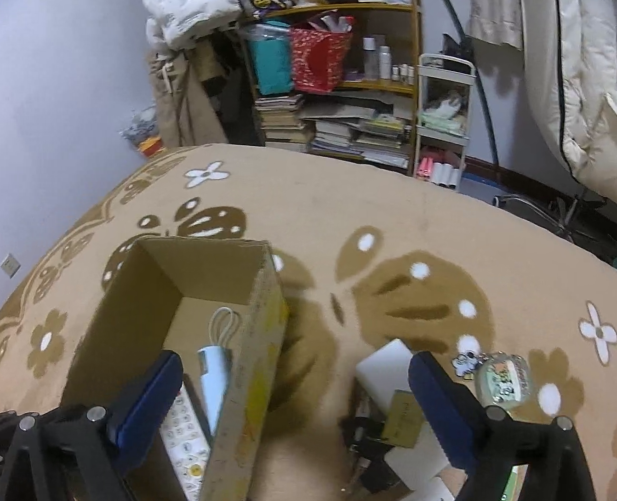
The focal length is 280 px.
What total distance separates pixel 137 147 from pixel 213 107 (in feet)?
1.382

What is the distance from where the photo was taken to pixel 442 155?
3.373ft

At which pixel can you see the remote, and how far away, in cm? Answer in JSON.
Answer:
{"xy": [184, 442], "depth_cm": 19.0}

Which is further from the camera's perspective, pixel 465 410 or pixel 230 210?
pixel 230 210

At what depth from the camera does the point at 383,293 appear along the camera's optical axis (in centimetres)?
29.7

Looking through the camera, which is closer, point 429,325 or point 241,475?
point 241,475

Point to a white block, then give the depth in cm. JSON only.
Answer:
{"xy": [388, 367], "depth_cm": 22.0}

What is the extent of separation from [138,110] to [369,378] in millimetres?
1493

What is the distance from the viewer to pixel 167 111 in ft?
3.431

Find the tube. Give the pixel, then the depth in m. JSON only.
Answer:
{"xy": [211, 381], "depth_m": 0.223}

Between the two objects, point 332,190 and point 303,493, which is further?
point 332,190

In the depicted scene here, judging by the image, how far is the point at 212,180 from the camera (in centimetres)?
48.9

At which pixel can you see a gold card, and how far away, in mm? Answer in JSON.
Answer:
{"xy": [402, 418], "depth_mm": 183}

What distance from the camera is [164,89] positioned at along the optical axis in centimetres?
97.2

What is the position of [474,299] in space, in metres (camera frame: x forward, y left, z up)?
(0.276, -0.187, -0.051)

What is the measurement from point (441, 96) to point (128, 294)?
1.136 metres

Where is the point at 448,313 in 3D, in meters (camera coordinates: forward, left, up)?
(0.270, -0.150, -0.064)

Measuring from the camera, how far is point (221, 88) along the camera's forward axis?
1.124 meters

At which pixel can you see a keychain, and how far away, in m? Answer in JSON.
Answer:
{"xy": [503, 381], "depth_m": 0.191}

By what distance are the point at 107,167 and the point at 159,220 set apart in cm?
103.3

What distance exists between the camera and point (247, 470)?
0.570 ft

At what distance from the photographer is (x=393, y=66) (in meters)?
0.885
